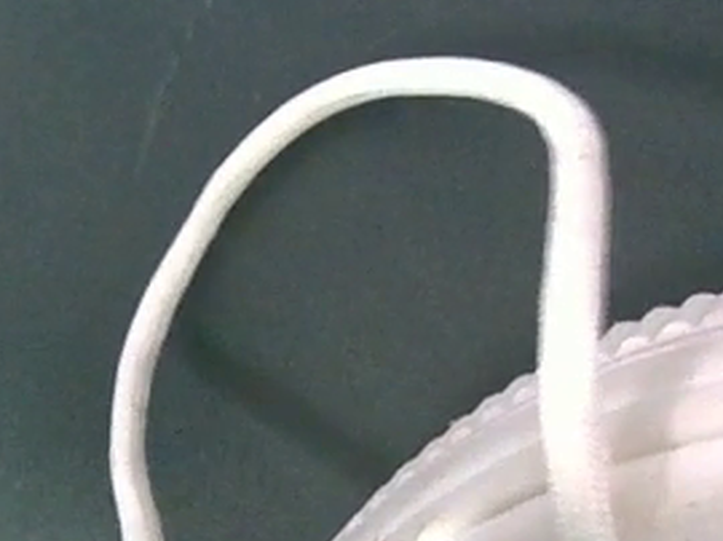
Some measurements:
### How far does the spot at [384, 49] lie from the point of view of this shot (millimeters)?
157 mm.

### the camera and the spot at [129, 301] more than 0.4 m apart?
No.

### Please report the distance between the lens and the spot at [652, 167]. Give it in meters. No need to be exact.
0.14 m.

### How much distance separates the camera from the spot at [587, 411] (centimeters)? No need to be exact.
10 cm.

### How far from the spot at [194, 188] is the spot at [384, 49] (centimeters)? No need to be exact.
4 cm.

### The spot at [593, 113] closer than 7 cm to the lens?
No.

